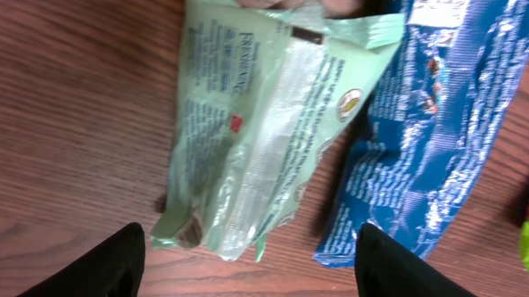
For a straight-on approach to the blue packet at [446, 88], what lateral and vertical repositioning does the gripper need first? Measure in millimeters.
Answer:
Translate 76 mm to the right and 41 mm up.
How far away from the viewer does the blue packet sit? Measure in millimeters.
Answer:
Looks like 108 mm.
